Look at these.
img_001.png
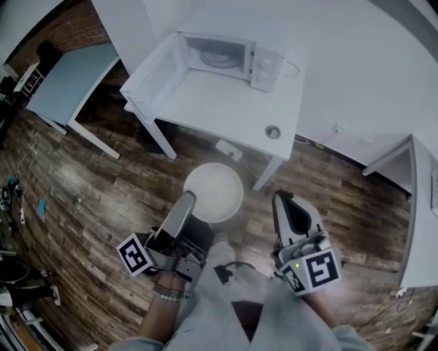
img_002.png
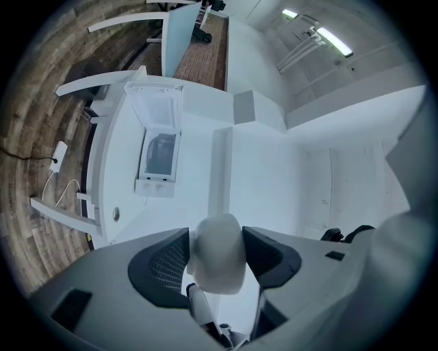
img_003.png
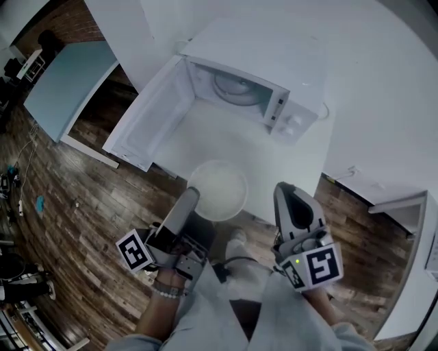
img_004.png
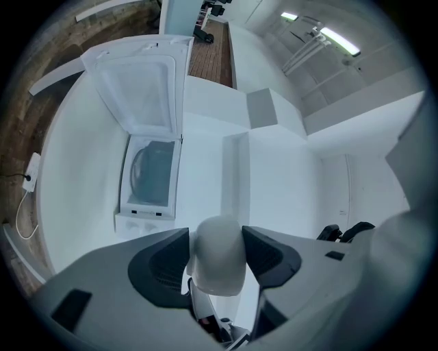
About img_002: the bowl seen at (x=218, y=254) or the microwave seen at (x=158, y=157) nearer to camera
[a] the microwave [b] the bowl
[b]
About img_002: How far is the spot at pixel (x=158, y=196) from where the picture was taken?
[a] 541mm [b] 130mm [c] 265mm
[a]
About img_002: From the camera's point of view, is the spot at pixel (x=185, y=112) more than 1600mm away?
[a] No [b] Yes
[a]
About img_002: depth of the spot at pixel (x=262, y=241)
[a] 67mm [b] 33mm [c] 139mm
[a]
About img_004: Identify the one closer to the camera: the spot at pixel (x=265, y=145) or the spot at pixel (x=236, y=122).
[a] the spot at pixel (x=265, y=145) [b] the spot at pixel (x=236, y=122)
[b]
